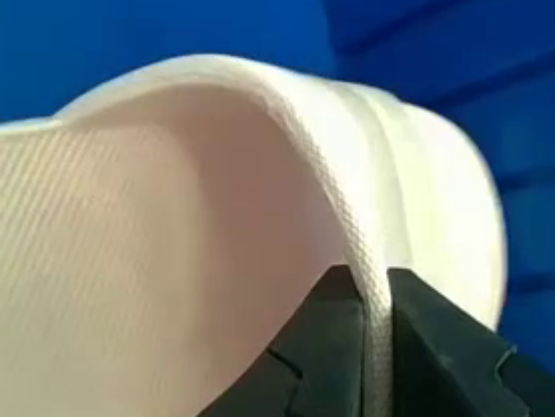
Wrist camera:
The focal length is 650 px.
Seen from the camera, the point at (x=385, y=249) lies at a depth of 10.0 centimeters.
Seen from the camera, the point at (x=141, y=5) lies at a depth of 20.2 centimeters.
The point at (x=165, y=41) lies at roughly 20.5 centimeters from the camera.
The image puts the point at (x=69, y=99) at a depth of 18.2 centimeters.
The distance between the lens and the point at (x=39, y=407) is 12.5 centimeters.
The camera's distance to the point at (x=153, y=123) comes out to 12.7 centimeters.
The point at (x=303, y=353) sits 7.4 centimeters from the camera.
